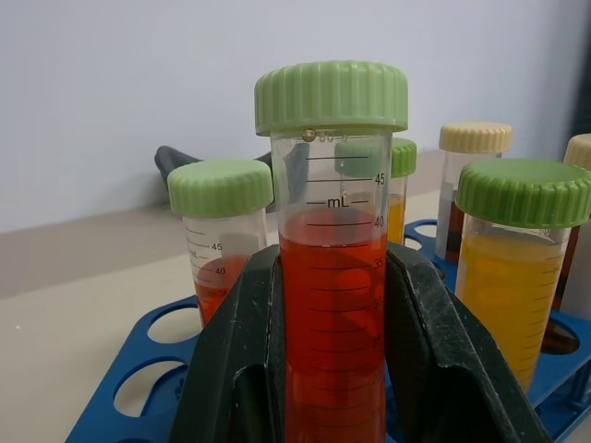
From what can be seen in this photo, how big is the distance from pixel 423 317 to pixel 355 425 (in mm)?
39

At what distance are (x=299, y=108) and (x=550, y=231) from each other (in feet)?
0.27

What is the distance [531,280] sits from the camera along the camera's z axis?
109 millimetres

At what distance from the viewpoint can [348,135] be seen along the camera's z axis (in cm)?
7.1

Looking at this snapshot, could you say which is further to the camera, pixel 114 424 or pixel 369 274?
pixel 114 424

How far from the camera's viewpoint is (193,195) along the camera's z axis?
0.376ft

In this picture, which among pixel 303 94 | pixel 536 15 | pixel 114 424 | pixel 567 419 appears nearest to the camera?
pixel 303 94

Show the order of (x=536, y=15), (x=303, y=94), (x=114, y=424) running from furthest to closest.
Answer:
(x=536, y=15) > (x=114, y=424) > (x=303, y=94)

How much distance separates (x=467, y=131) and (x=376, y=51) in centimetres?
51.4

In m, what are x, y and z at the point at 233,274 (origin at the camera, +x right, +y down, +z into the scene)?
(-0.023, 0.019, 0.131)

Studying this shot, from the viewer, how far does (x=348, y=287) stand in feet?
0.25

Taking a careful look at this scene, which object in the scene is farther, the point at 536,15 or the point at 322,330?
the point at 536,15

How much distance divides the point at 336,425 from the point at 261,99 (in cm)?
7.5

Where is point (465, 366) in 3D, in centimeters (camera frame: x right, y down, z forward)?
(2.6, 2.2, 5.6)

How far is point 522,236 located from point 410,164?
61 mm

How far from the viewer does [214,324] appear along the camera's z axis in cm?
6.6

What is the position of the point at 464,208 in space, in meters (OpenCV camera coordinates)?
(0.052, -0.005, 0.113)

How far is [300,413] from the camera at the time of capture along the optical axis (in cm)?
8.9

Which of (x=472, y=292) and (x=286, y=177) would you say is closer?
(x=286, y=177)

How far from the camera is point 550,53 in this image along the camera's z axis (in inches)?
33.72

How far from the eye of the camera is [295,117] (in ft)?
0.22

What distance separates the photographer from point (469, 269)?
119 mm

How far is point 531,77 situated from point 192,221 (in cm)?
99.4
